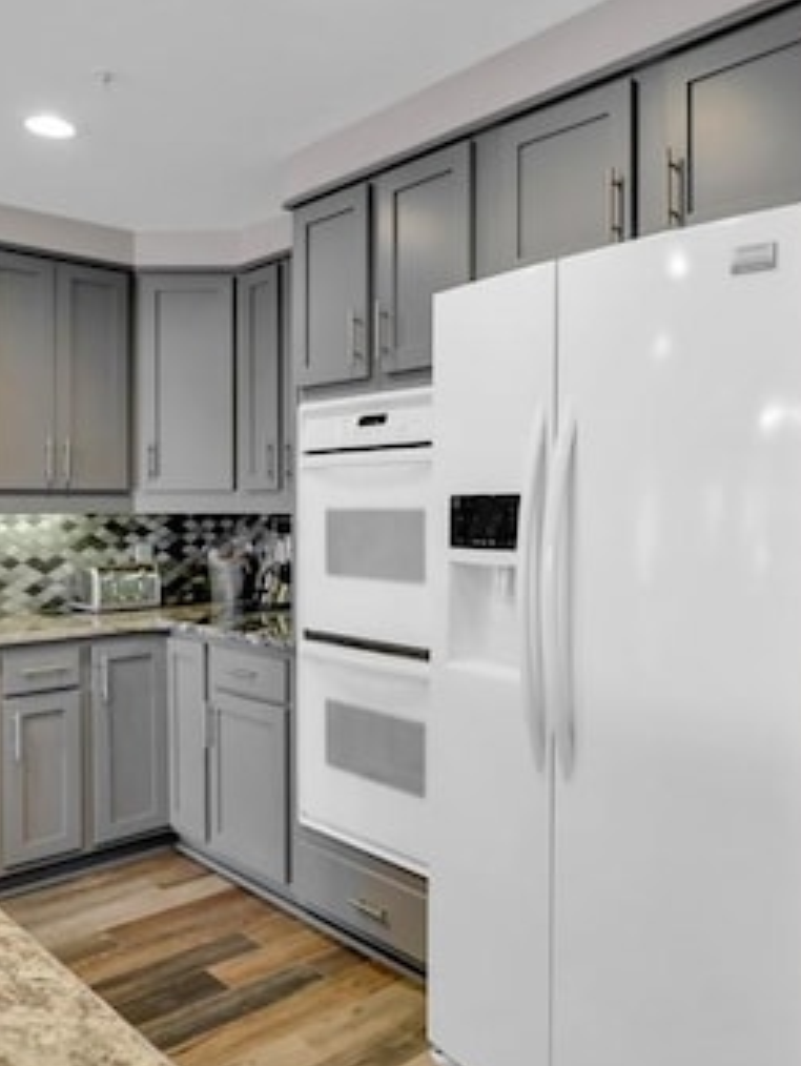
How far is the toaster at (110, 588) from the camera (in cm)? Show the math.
Opposite edges: (70, 592), (161, 585)
Actual size ≈ 37.4 cm
Size in pixels = √((161 - 70)² + (592 - 585)²) = 91 px
Focal length ≈ 990 px
Distance from the camera = focal length · actual size / size in pixels = 990 · 37.4 / 91 = 406.9 cm
